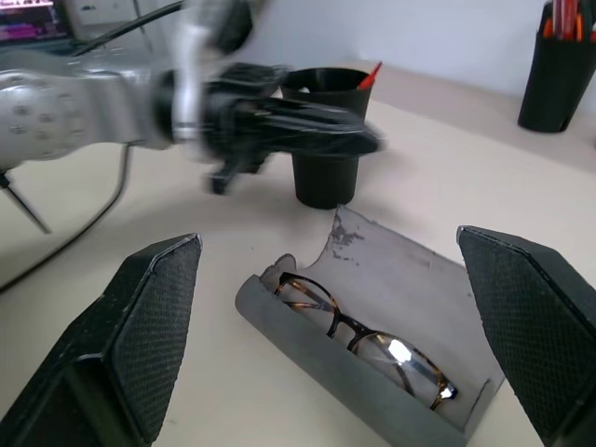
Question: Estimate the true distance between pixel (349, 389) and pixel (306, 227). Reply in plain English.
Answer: A straight line from pixel (349, 389) to pixel (306, 227) would be 16.6 cm long.

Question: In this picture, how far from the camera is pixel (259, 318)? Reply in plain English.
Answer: From the viewpoint of this photo, pixel (259, 318) is 22.9 cm away.

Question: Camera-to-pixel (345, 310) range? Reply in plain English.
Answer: In camera coordinates, pixel (345, 310) has a depth of 25.6 cm.

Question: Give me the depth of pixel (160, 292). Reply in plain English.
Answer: Seen from the camera, pixel (160, 292) lies at a depth of 7.3 cm.

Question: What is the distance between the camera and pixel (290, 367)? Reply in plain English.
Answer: From the lens, pixel (290, 367) is about 22.3 cm away.

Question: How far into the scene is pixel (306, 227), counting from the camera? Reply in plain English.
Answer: The range from the camera to pixel (306, 227) is 33.1 cm.

